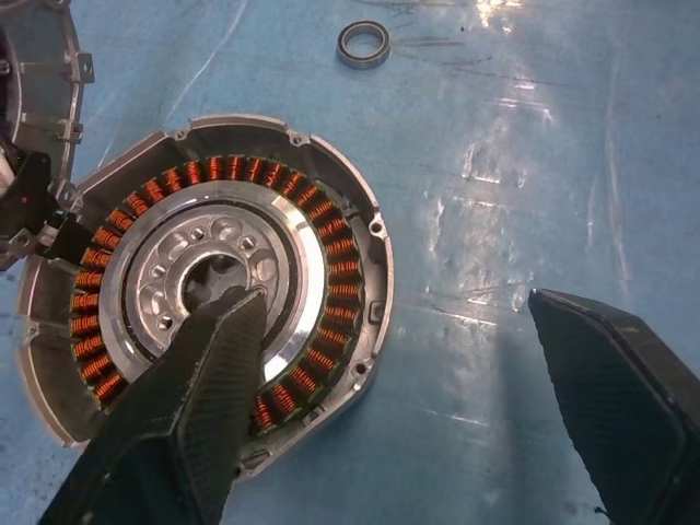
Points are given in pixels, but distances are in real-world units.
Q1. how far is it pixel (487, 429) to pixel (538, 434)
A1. 0.013 m

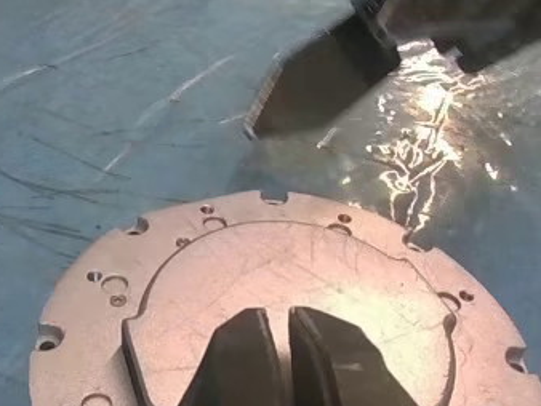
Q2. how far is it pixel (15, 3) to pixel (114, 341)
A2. 0.284 m

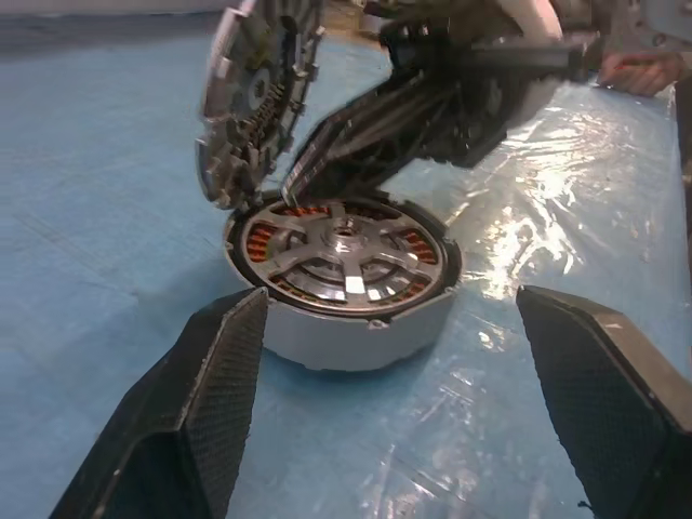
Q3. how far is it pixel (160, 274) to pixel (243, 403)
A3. 0.121 m

